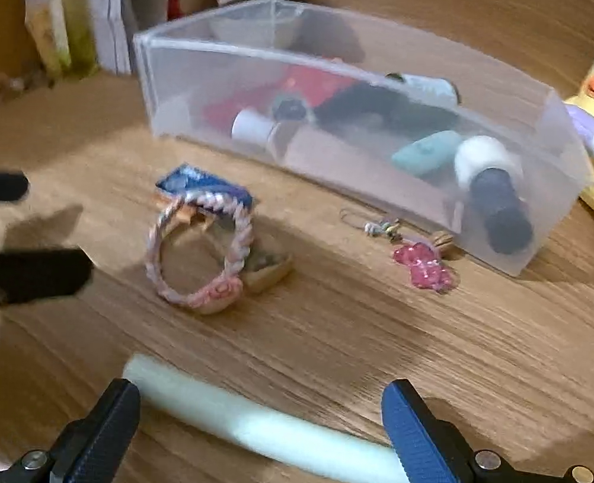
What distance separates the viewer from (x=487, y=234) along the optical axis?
17.1 centimetres

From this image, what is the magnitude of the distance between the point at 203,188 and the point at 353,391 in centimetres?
12.9

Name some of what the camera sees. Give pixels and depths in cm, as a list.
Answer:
- wooden table (503, 348): 14.6 cm
- pale green stick (265, 431): 10.3 cm

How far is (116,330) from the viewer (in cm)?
13.7

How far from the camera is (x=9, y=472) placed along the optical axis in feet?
0.160

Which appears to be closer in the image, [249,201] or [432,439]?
[432,439]

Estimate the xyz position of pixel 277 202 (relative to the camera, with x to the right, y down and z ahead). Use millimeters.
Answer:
(-10, -21, 200)

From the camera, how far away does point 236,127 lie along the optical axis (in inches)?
8.35

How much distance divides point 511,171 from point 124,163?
224 mm

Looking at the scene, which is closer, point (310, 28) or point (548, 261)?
point (548, 261)

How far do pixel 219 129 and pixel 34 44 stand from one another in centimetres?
43.6

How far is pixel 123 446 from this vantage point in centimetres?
8.2

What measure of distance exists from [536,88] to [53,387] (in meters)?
0.361

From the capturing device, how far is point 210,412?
107 mm

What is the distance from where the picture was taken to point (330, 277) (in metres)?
0.166

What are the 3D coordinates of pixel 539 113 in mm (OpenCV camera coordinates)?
(199, -111, 239)

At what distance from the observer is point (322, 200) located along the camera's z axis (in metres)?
0.204

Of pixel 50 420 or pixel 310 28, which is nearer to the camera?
pixel 50 420
